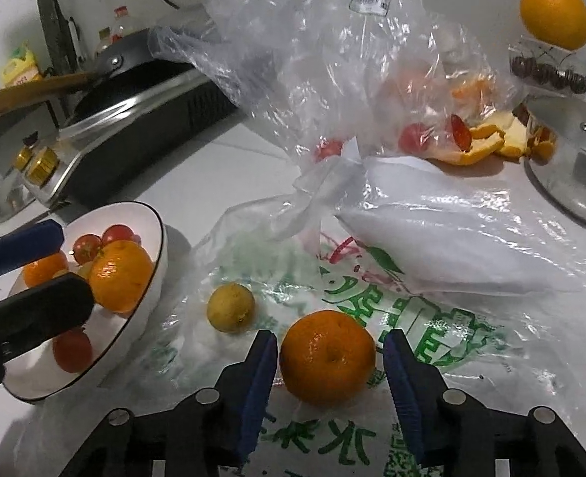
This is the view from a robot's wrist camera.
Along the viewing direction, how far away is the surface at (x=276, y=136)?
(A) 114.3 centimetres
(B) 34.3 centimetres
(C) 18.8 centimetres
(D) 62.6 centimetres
B
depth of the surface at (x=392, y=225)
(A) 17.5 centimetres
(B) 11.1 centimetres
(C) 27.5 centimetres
B
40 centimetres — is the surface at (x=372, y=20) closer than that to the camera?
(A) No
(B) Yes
B
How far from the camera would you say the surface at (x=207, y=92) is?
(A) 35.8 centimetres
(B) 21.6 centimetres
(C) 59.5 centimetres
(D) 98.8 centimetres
A
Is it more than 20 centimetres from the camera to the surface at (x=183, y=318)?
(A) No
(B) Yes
A
